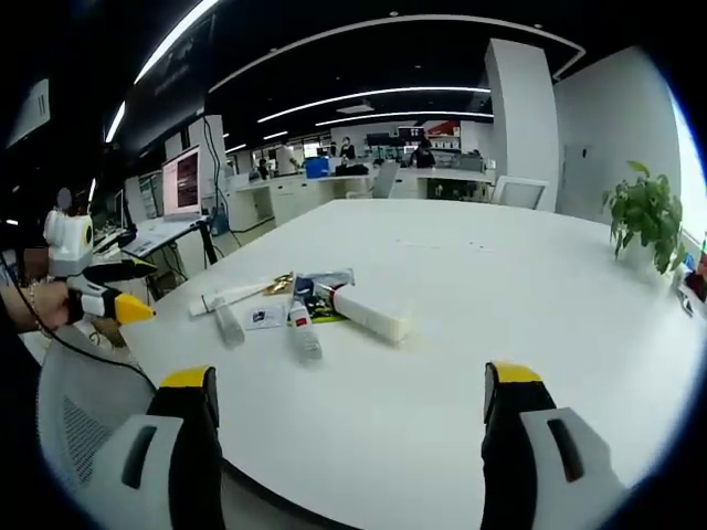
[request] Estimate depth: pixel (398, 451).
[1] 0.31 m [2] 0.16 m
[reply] 2
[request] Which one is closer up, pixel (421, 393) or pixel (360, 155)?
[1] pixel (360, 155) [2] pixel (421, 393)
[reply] 2
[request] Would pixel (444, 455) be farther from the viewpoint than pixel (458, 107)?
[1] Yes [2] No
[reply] 2
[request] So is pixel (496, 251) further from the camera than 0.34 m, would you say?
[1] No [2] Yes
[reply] 2
